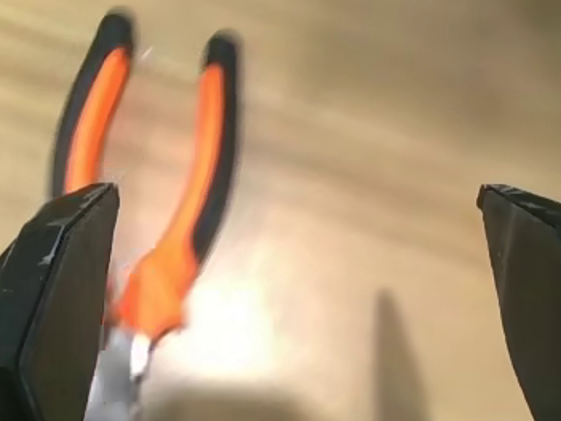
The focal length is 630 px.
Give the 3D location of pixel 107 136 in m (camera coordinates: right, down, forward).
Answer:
(-0.056, -0.024, 0.203)

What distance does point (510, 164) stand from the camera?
214 millimetres

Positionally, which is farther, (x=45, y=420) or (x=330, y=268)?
(x=330, y=268)

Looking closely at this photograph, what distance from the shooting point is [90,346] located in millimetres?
105

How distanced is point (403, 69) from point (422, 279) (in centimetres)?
7.3

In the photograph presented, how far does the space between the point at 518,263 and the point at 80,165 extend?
13.1 centimetres

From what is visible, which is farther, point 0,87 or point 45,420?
point 0,87

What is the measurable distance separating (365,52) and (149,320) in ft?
0.386

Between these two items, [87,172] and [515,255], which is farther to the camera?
[87,172]

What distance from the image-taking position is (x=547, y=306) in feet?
0.331

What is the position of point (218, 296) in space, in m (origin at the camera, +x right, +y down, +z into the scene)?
(-0.019, 0.026, 0.192)

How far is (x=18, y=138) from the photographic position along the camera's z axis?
20.1cm

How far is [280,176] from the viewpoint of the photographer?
8.07 inches

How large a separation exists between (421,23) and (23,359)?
19.2 cm

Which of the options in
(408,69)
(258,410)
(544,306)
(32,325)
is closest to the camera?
(32,325)

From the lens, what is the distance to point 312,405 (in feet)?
0.610

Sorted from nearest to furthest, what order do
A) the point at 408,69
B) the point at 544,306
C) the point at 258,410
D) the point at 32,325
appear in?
the point at 32,325, the point at 544,306, the point at 258,410, the point at 408,69

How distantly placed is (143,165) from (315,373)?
0.083 meters

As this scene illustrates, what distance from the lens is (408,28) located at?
22.6cm

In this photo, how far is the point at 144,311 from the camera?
0.577ft

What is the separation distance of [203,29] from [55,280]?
149 millimetres

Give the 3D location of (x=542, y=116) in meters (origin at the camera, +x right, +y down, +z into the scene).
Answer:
(0.090, -0.033, 0.221)

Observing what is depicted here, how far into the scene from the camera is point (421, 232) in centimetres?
20.4
